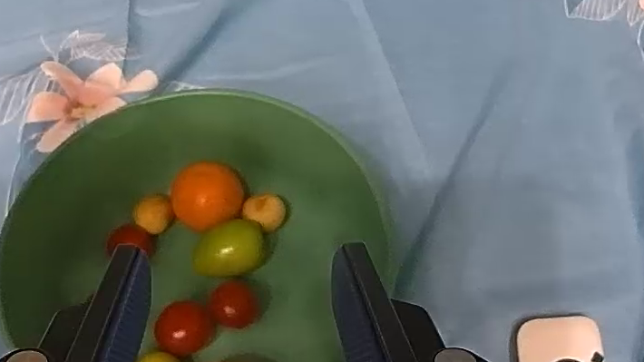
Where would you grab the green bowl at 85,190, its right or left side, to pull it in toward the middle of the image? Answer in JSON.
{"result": "right"}
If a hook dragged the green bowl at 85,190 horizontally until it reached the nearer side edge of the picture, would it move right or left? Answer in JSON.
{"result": "left"}
